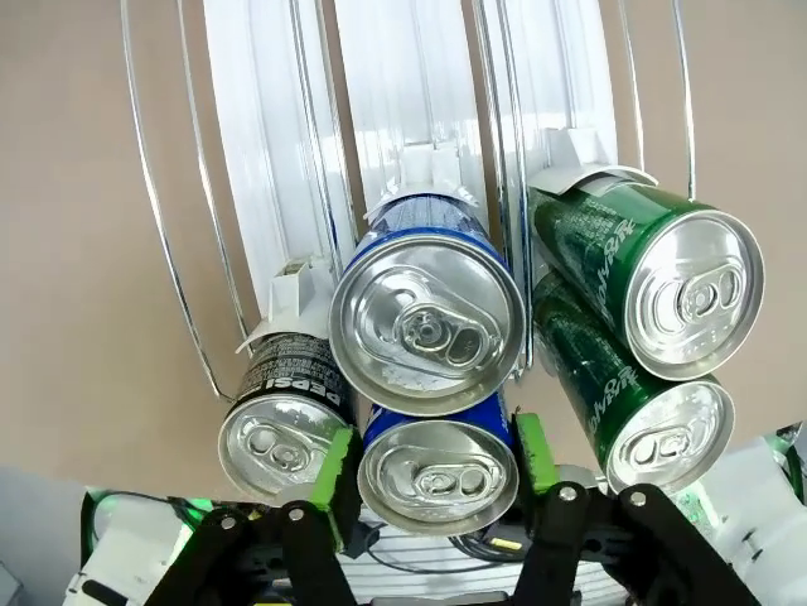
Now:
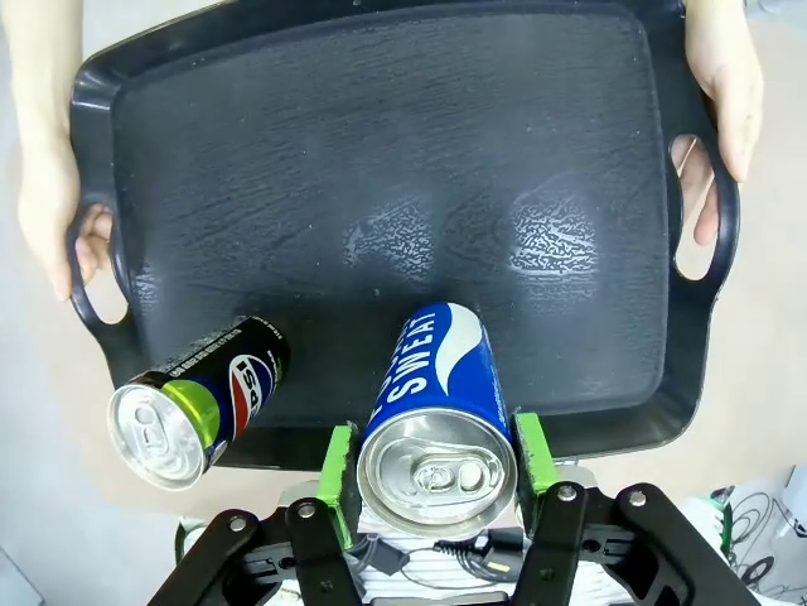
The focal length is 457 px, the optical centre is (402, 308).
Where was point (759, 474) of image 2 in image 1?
out of view
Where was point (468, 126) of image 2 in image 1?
out of view
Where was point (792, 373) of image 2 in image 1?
out of view
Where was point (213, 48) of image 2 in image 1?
out of view
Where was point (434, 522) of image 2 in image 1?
moved
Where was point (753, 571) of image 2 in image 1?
hidden
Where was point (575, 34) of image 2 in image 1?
out of view
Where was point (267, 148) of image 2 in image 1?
out of view
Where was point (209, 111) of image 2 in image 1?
out of view
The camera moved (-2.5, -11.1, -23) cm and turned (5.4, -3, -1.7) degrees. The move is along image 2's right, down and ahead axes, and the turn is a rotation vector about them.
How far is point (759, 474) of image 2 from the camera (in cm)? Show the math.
Same point in image 1: out of view, so can't triangulate
Depth by eye ≈ 47.7 cm
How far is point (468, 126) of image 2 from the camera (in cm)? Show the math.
Same point in image 1: out of view, so can't triangulate
Depth by eye ≈ 23.9 cm
